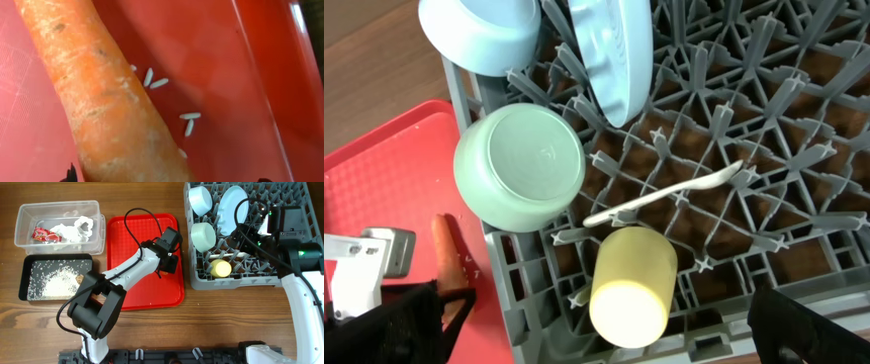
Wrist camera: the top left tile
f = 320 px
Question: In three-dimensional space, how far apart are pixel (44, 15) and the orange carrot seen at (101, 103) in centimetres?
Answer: 3

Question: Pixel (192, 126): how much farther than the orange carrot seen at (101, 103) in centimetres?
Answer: 3

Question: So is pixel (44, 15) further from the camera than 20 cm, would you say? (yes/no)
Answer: no

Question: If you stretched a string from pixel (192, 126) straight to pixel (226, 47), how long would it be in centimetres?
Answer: 3

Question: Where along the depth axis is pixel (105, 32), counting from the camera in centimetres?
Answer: 10

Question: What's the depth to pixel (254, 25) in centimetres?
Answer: 11

